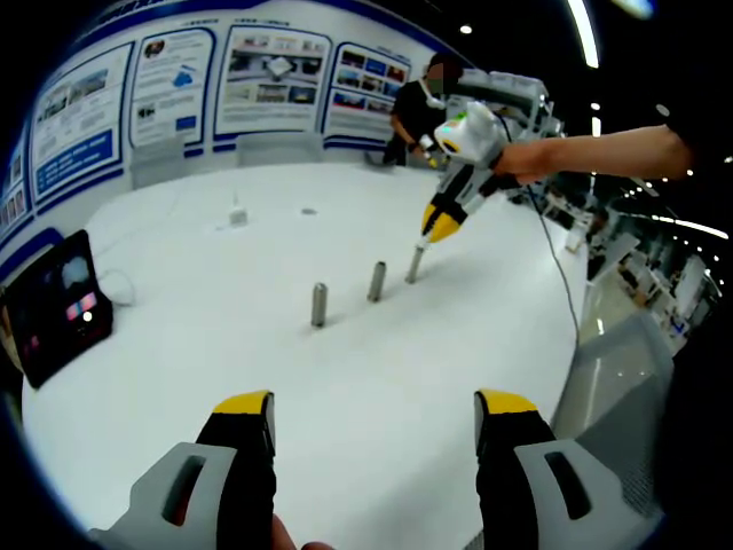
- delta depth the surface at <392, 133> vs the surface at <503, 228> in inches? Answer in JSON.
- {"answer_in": 65.1}
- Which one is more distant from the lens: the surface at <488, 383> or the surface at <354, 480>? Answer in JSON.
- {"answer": "surface at <488, 383>"}
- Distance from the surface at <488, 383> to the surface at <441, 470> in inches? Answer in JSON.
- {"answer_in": 4.8}
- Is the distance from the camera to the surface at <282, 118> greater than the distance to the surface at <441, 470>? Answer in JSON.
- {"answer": true}
